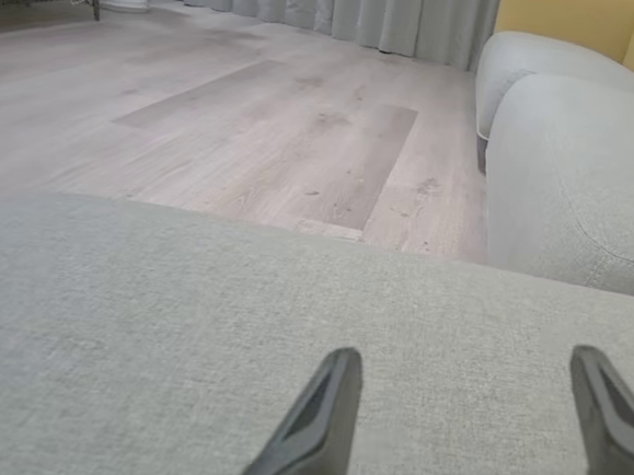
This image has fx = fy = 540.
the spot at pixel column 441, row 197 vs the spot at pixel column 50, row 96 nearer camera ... the spot at pixel column 441, row 197
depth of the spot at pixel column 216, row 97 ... 198 centimeters
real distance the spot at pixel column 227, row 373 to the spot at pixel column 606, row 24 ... 272 centimeters
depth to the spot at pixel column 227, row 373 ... 21 centimeters
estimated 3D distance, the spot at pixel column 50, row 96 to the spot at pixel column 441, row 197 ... 111 centimeters
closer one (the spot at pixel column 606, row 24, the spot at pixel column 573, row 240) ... the spot at pixel column 573, row 240
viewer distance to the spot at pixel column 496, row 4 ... 329 centimeters
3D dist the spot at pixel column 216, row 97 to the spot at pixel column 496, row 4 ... 213 centimeters
